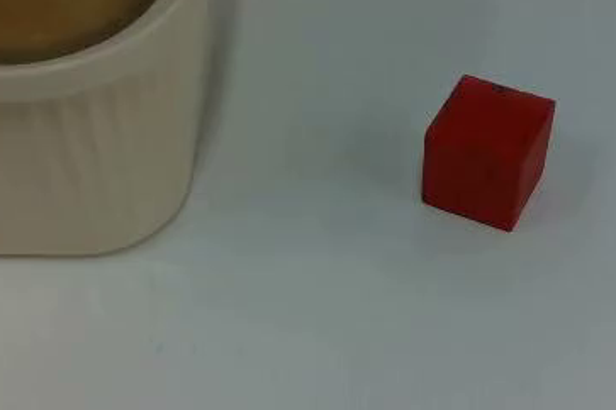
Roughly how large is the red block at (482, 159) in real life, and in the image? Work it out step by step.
Actual span ≈ 6.8 cm
Endpoints: (465, 217), (504, 86)
Apparent span = √((504 − 465)² + (217 − 86)²) = 137 px
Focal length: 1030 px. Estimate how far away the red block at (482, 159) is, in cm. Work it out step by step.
Depth = focal length × actual span / apparent span = 1030 × 6.8 / 137 = 51.1 cm
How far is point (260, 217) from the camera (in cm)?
53.1
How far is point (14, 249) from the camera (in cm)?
50.9
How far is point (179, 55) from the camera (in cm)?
45.3
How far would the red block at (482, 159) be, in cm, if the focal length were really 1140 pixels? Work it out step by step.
Depth = focal length × actual span / apparent span = 1140 × 6.8 / 137 = 56.6 cm
